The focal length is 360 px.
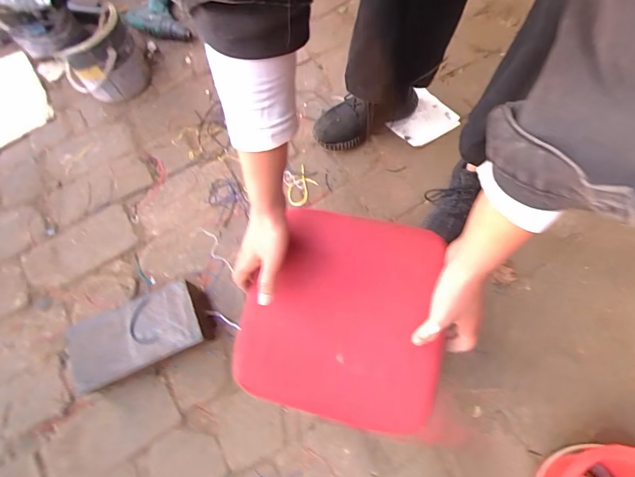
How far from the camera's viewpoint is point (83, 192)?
2.493ft

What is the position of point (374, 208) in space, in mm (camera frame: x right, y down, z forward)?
(119, -63, 748)

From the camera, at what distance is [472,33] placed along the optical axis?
0.971m

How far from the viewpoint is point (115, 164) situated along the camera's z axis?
0.799 meters

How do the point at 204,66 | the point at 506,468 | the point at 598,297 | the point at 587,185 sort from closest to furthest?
the point at 587,185 → the point at 506,468 → the point at 598,297 → the point at 204,66

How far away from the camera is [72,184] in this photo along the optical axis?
30.49 inches

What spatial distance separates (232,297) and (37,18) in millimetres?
877

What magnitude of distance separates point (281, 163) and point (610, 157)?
284 mm

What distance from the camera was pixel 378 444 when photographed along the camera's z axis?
585 millimetres

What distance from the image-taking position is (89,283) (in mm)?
675

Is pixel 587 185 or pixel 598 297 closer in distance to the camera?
pixel 587 185

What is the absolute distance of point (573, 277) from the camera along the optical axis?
68.5 centimetres

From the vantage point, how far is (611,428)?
0.576 metres

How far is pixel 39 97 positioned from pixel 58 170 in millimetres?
854

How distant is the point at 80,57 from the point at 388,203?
748mm

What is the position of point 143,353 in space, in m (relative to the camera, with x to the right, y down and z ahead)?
(-0.283, 0.186, 0.580)

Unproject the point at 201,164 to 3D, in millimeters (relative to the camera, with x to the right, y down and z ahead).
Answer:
(-261, -166, 802)

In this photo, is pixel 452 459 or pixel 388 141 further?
pixel 388 141

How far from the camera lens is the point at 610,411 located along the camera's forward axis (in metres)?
0.587

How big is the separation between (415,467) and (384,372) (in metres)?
0.253

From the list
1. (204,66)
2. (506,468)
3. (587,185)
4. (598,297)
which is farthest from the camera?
(204,66)

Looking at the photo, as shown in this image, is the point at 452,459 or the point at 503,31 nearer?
the point at 452,459

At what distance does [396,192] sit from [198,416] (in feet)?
1.846
